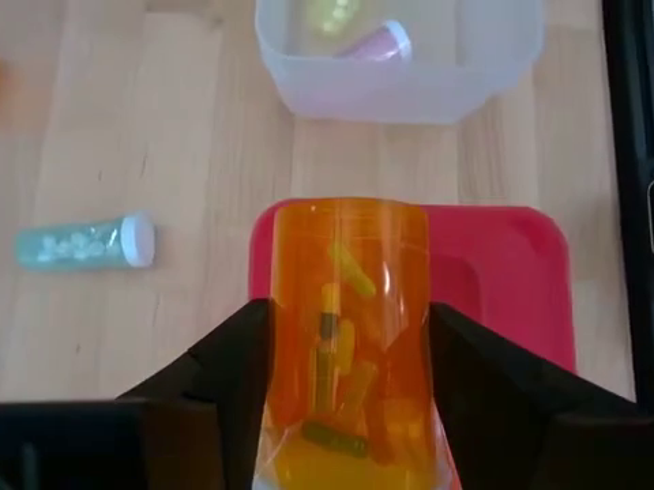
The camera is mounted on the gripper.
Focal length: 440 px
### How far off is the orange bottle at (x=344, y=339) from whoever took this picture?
9.3 centimeters

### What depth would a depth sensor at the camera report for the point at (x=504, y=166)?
25.4 centimeters

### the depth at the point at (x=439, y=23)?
27.0 centimeters

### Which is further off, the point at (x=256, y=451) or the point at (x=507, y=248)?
the point at (x=507, y=248)

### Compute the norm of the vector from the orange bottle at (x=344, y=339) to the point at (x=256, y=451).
2.8 centimeters

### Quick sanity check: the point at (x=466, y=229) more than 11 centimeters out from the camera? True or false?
true

